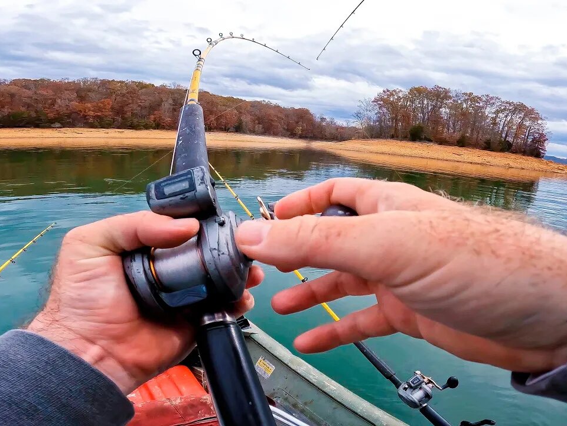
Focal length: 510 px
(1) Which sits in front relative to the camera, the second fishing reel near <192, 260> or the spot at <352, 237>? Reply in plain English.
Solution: Between the second fishing reel near <192, 260> and the spot at <352, 237>, the one closer to the camera is the spot at <352, 237>.
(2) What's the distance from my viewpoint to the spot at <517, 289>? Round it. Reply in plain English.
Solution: The camera is separated from the spot at <517, 289> by 32 centimetres.
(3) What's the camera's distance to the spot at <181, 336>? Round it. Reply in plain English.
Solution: Relative to the camera, the spot at <181, 336> sits at a depth of 47 centimetres.
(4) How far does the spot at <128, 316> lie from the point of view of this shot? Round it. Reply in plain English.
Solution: The picture puts the spot at <128, 316> at a depth of 43 centimetres.
